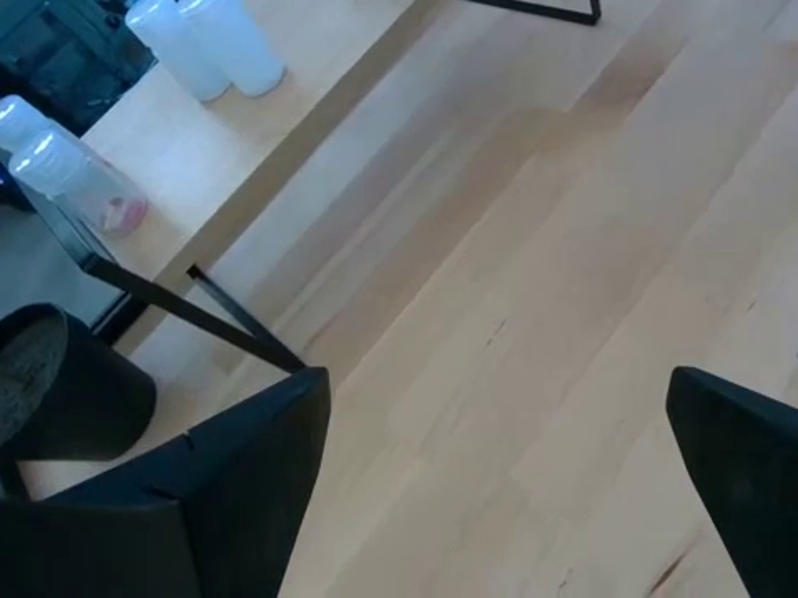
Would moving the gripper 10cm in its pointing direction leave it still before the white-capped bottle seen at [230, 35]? yes
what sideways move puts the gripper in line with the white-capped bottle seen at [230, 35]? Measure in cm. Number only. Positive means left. +14.0
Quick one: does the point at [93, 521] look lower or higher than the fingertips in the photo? lower
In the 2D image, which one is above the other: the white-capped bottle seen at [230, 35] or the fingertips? the white-capped bottle seen at [230, 35]
